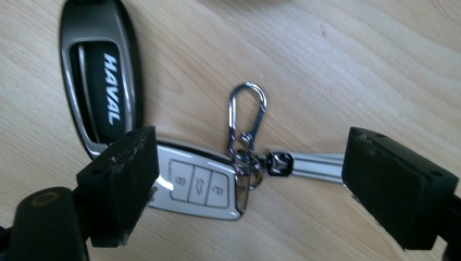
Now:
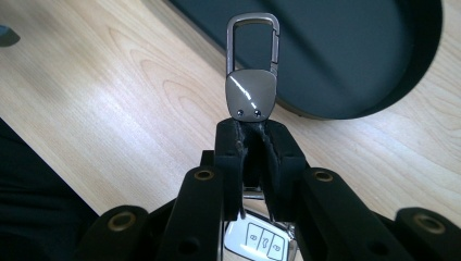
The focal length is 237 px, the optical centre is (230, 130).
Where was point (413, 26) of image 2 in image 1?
out of view
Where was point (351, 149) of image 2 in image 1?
[317, 32]
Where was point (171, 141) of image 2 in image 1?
[26, 50]
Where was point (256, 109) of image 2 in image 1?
moved
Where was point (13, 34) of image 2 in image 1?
out of view
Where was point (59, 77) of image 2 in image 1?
out of view
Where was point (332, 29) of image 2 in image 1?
out of view
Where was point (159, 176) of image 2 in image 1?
[20, 111]
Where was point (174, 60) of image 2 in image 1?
out of view
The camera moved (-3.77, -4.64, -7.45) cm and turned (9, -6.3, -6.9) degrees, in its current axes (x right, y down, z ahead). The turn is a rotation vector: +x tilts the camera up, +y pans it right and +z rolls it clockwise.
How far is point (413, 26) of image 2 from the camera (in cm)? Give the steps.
Same point in image 1: out of view, so can't triangulate
Estimated depth: about 20.6 cm
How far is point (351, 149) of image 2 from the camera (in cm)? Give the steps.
Same point in image 1: (317, 32)
Lens distortion: small
Without the rotation = (317, 32) rotated by (-9, 6.3, 6.9) degrees = (352, 82)
Shift in y = 82 - 149 = -67 px
Pixels from centre = 82 - 130 = -48 px
Depth = (focal length * move down - pixels from centre * move ahead) / shift = (237 * (-4.64) - (-48) * (-7.45)) / (-67) = (-1099.68 - 357.6) / (-67) = -1457.28 / (-67) = 21.8 cm
